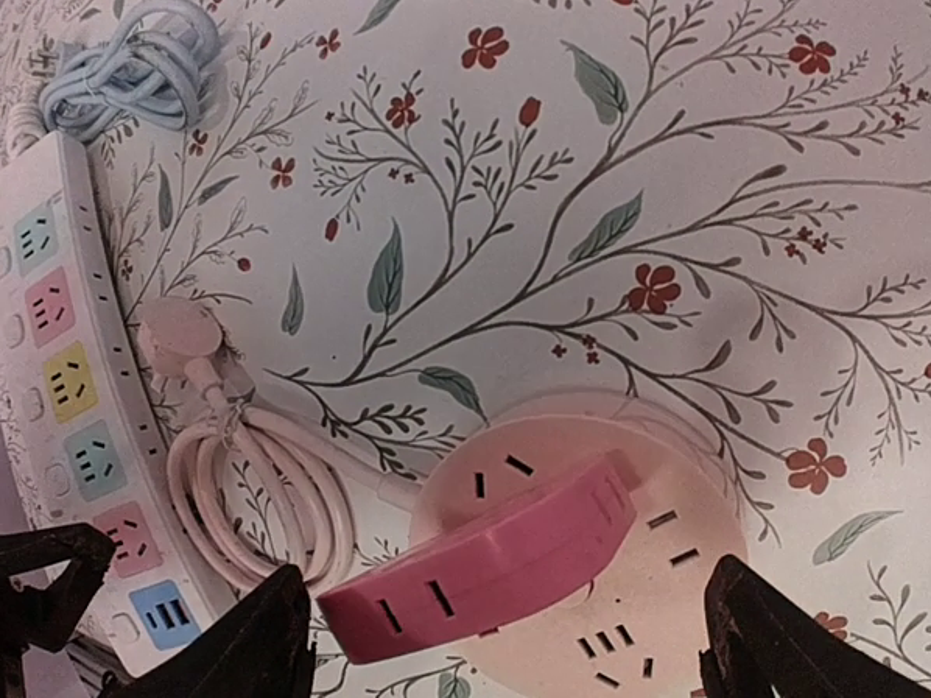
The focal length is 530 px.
A point one quarter of the way from the pink plug at (514, 561) toward the power strip at (91, 447) lies on which side of the pink plug at (514, 561), left or right?
Answer: left
Suppose you stand behind the camera facing the same way. Which shoulder, right or left, is the power strip at (91, 447) closer to?
Answer: left
